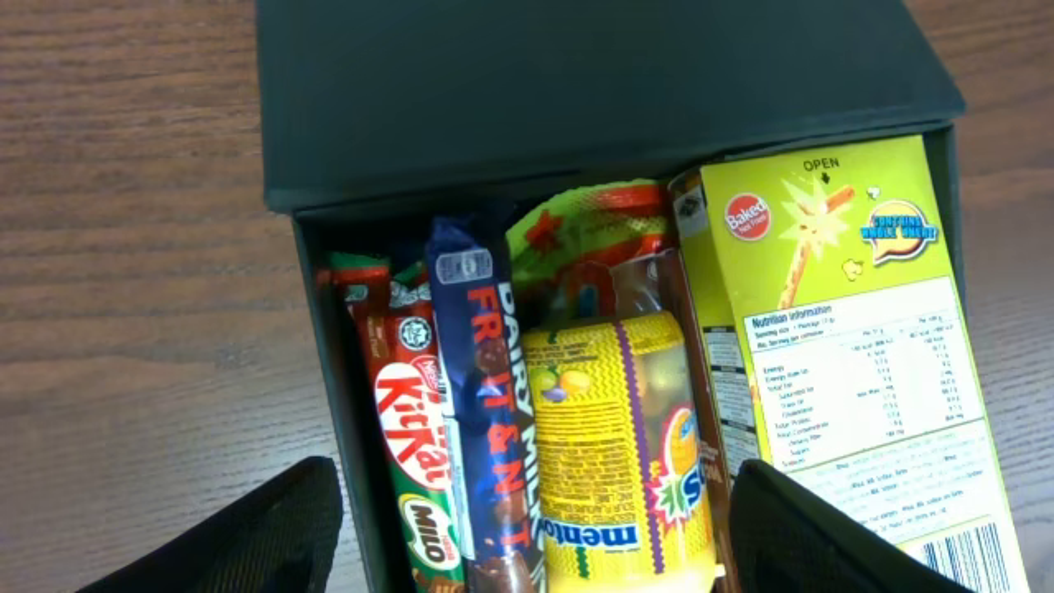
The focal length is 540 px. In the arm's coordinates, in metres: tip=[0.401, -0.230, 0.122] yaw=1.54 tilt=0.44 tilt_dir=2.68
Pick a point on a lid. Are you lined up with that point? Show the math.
Lid: pixel (425, 93)
Where the gripper would land: (493, 416)
Error right in the image ≈ -0.018 m
Error up in the image ≈ 0.085 m
Image right, in the arm's axes = (cos(yaw), sin(yaw)) = (cos(1.54), sin(1.54)) = (0.031, 1.000)
Image up, in the arm's axes = (-sin(yaw), cos(yaw)) = (-1.000, 0.031)
Move = error right · image right + error up · image up = -0.018 · (0.031, 1.000) + 0.085 · (-1.000, 0.031) = (-0.086, -0.015) m
Target = tip + move = (0.401, -0.230) + (-0.086, -0.015) = (0.315, -0.245) m
Distance to move = √((-0.086)² + (-0.015)²) = 0.087 m
Lined up (within 0.02 m)? 0.087 ≥ 0.02, so no
